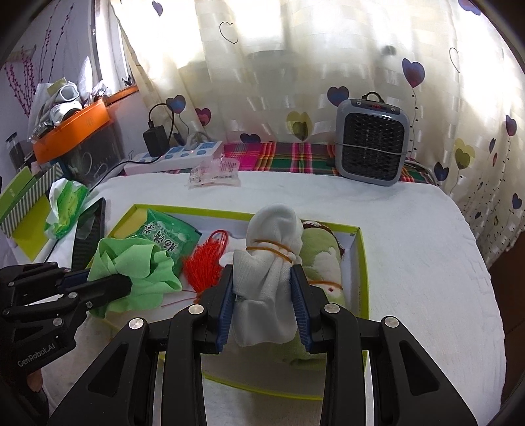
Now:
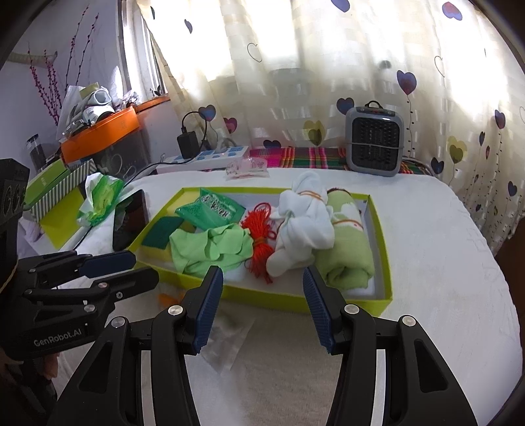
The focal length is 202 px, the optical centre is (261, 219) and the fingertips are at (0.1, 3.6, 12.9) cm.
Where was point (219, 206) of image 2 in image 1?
[164, 237]
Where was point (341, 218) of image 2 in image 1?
[313, 278]
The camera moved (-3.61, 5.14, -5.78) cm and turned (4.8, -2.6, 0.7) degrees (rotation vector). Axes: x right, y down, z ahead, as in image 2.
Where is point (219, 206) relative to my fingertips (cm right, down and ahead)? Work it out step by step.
Match in image 1: (164, 237)
Lens distortion: small
With the camera's turn undone = (164, 237) rotated by (-4.8, 2.6, -0.7) degrees = (174, 255)
Parallax in y = 255 - 206 = 49 px
Pixels from centre = 255 - 219 = 36 px
Depth = (focal length * move down - pixels from centre * move ahead) / parallax = (202 * 5.14 - 36 * (-5.78)) / 49 = (1038.28 - (-208.08)) / 49 = 1246.36 / 49 = 25.4 cm
Right of the camera = (x - centre x) * depth / focal length = (219 - 261) * 25.4 / 202 = -5.3 cm
Down from the camera = (y - centre y) * depth / focal length = (206 - 219) * 25.4 / 202 = -1.6 cm
From the fingertips = (right, down, depth) - fingertips = (-5.3, -1.6, 25.4) - (0.1, 3.6, 12.9) = (-5.4, -5.2, 12.5) cm
Between the fingers? no
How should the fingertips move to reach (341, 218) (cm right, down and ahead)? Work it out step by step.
Match in image 1: (313, 278)
Lens distortion: small
With the camera's turn undone = (313, 278) rotated by (-4.8, 2.6, -0.7) degrees = (325, 297)
Parallax in y = 297 - 218 = 79 px
Pixels from centre = 297 - 219 = 78 px
Depth = (focal length * move down - pixels from centre * move ahead) / parallax = (202 * 5.14 - 78 * (-5.78)) / 79 = (1038.28 - (-450.84)) / 79 = 1489.12 / 79 = 18.8 cm
Right of the camera: about 8.0 cm
Down from the camera: about -0.1 cm
From the fingertips = (right, down, depth) - fingertips = (8.0, -0.1, 18.8) - (0.1, 3.6, 12.9) = (7.9, -3.7, 5.9) cm
Between the fingers? no
